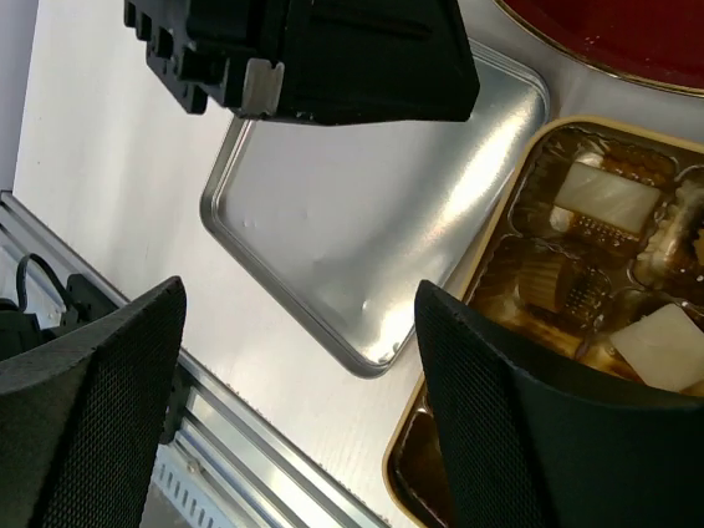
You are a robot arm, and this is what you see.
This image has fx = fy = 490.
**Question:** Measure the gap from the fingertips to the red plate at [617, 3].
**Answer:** Roughly 18.4 cm

